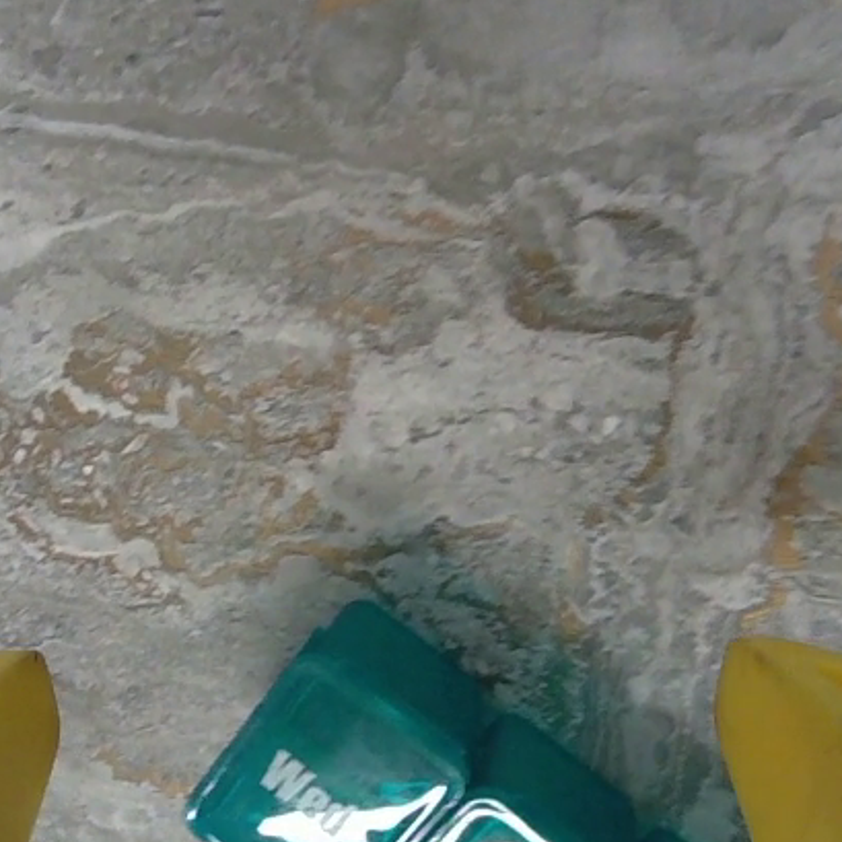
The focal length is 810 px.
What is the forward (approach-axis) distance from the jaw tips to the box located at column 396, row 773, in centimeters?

0.6 cm

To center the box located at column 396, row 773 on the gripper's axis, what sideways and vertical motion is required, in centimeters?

0.2 cm right / 2.2 cm down

